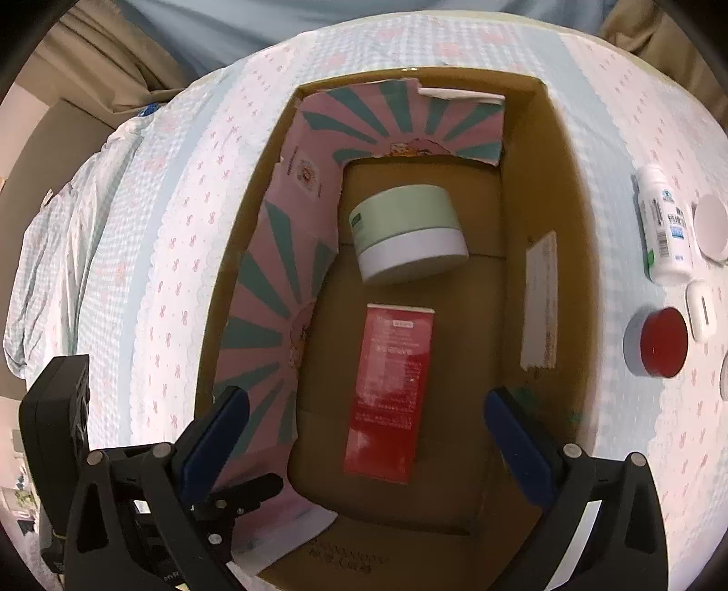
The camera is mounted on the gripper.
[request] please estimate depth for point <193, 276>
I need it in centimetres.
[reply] approx. 27.0 cm
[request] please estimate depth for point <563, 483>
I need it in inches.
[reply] approx. 1.9 in
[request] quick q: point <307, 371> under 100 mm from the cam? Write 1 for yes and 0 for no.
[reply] 0
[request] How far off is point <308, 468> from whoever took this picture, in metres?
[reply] approx. 0.192 m
